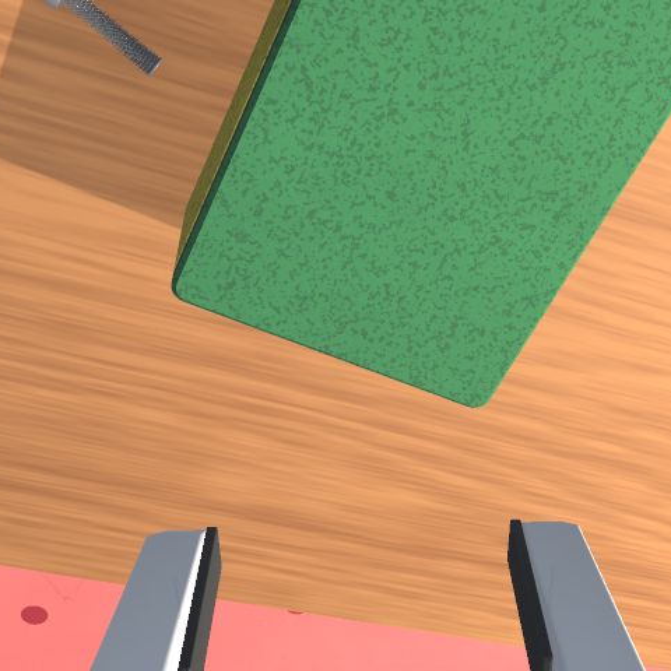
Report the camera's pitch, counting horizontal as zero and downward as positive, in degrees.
60
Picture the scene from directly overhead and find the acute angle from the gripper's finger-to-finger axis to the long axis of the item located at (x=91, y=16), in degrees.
44
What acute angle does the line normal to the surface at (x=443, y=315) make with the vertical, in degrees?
0
